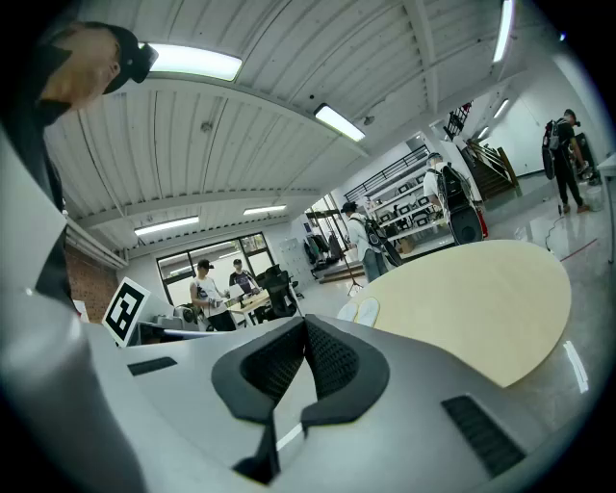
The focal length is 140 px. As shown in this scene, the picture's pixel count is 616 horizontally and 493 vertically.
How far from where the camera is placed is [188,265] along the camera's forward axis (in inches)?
137.70

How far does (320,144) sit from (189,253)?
4.41 m

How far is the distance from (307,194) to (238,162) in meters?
2.51

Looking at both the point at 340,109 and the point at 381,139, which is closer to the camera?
the point at 340,109

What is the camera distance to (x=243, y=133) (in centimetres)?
160.6

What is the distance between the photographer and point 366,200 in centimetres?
336.7

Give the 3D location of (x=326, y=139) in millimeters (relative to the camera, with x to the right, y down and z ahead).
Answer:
(417, -1959, 2391)

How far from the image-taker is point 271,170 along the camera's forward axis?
2732 mm

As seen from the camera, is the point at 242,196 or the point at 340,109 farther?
the point at 242,196

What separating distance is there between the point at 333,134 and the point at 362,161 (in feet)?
6.14

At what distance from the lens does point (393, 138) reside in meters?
2.75

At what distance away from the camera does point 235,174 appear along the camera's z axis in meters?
2.35

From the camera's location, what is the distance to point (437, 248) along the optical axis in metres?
2.52

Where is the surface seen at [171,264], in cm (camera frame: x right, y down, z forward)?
(-372.7, 60.7, 321.1)

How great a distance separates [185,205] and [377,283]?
3.03 meters

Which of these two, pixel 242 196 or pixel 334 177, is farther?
pixel 334 177

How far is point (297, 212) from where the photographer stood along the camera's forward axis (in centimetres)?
505.4

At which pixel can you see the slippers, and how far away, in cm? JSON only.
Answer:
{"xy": [363, 311], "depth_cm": 62.4}
